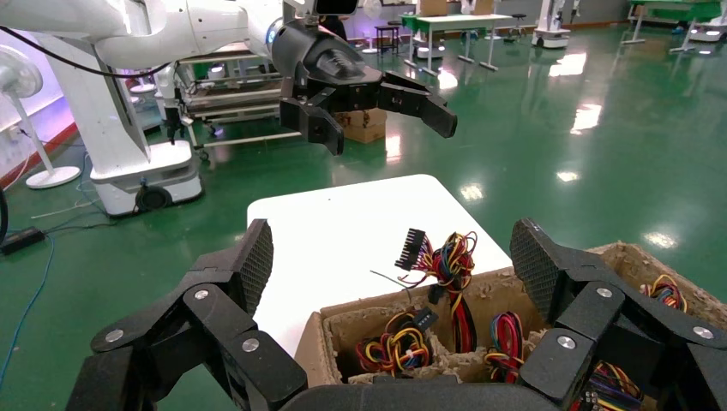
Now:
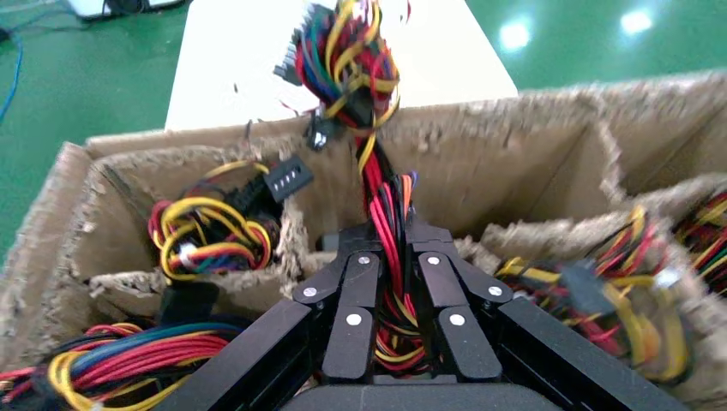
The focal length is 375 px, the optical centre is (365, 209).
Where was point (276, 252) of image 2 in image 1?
[434, 355]
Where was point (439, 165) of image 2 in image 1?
[490, 304]
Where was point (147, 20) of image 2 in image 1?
[167, 214]
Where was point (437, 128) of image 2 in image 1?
[488, 285]
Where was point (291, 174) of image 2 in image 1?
[426, 316]
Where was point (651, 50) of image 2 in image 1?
[584, 202]
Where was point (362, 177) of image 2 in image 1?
[453, 315]
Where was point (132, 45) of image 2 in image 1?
[154, 234]
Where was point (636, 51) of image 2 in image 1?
[573, 203]
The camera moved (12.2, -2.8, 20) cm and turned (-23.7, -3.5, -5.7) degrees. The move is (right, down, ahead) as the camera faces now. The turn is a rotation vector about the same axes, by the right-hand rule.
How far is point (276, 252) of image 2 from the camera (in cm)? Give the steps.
Match in image 1: (434, 355)
Lens distortion: small
Corrected for the turn = (434, 355) rotated by (23.7, 3.5, 5.7) degrees = (446, 201)
Shift in x = 446 - 276 = 170 px
Pixels from centre = 446 - 365 = 81 px
Depth = (focal length · move right - pixels from centre · move ahead) / shift = (375 · 12.2 - 81 · 20) / 170 = (4575 - 1620) / 170 = 2955 / 170 = 17.4 cm
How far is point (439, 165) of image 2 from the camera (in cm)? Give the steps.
Match in image 1: (490, 304)
Lens distortion: small
Corrected for the turn = (490, 304) rotated by (23.7, 3.5, 5.7) degrees = (511, 160)
Shift in x = 511 - 439 = 72 px
Pixels from centre = 511 - 365 = 146 px
Depth = (focal length · move right - pixels from centre · move ahead) / shift = (375 · 12.2 - 146 · 20) / 72 = (4575 - 2920) / 72 = 1655 / 72 = 23.0 cm
